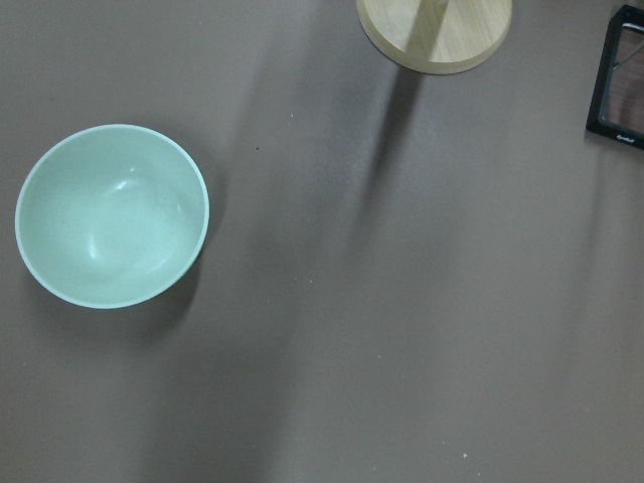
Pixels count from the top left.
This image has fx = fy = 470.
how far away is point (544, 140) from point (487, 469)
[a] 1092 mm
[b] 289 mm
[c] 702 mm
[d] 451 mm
[b] 289 mm
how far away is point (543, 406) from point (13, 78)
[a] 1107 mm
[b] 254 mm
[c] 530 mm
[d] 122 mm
[c] 530 mm
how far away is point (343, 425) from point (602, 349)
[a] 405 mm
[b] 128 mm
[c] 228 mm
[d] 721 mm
[c] 228 mm
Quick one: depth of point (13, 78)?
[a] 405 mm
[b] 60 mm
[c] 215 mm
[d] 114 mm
[a] 405 mm
